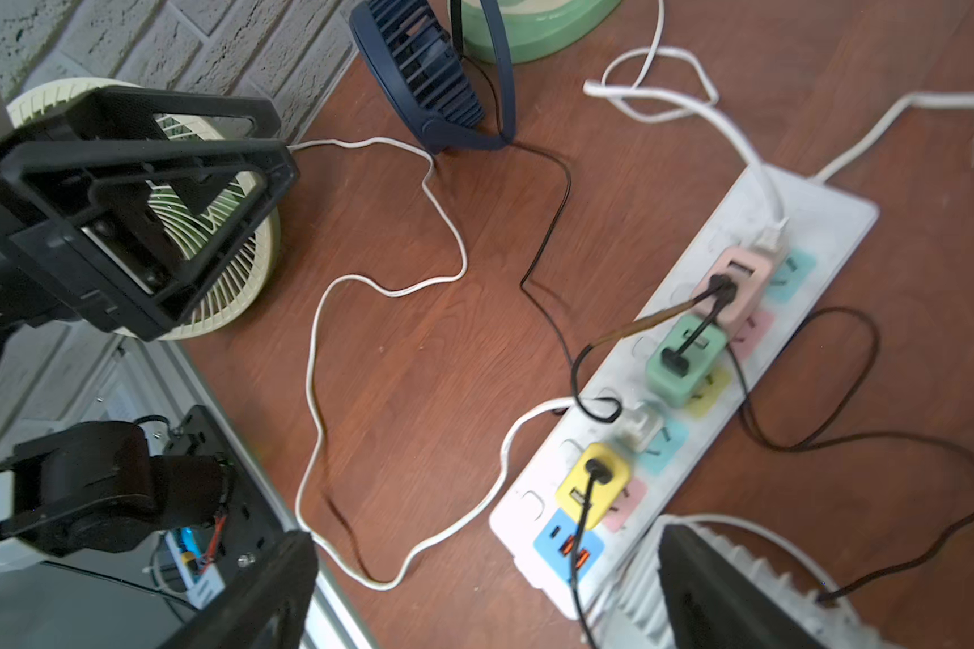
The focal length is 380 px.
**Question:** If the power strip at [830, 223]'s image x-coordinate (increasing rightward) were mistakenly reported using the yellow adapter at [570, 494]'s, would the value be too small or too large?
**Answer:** too small

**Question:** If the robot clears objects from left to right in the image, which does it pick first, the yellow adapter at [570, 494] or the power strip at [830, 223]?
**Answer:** the yellow adapter

